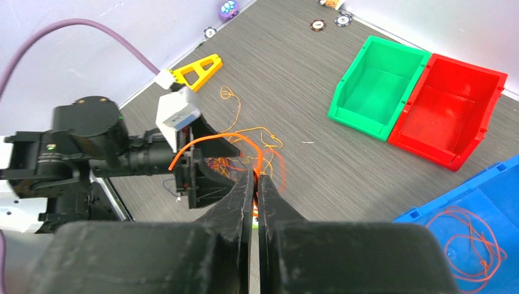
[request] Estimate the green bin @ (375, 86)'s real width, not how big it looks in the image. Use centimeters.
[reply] roughly 12.0 cm
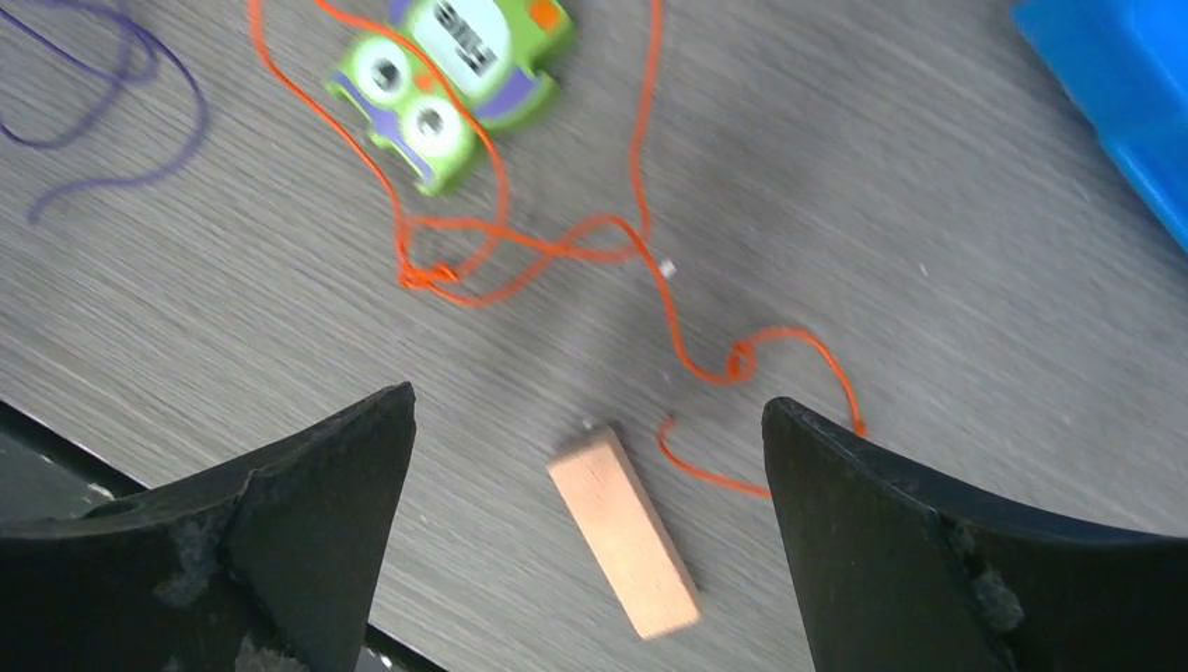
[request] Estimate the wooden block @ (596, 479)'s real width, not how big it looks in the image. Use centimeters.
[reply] roughly 2.6 cm
